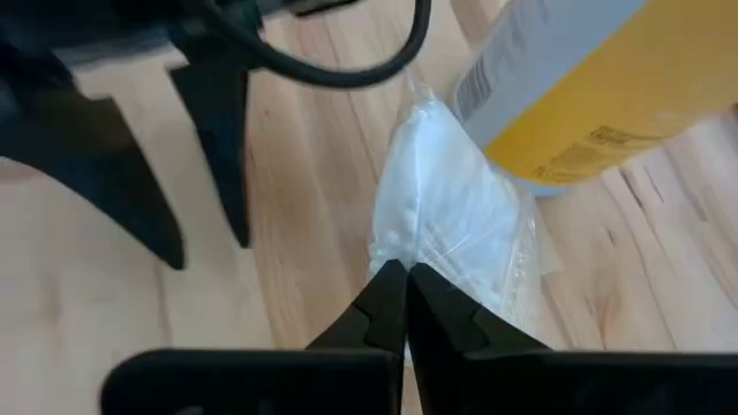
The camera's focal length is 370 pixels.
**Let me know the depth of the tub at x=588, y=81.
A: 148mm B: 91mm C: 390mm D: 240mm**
A

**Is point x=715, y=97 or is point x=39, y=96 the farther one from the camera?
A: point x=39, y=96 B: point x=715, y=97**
B

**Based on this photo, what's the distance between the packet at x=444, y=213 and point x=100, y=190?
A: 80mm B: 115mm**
B

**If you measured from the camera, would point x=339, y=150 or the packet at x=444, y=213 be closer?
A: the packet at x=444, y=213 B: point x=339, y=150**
A

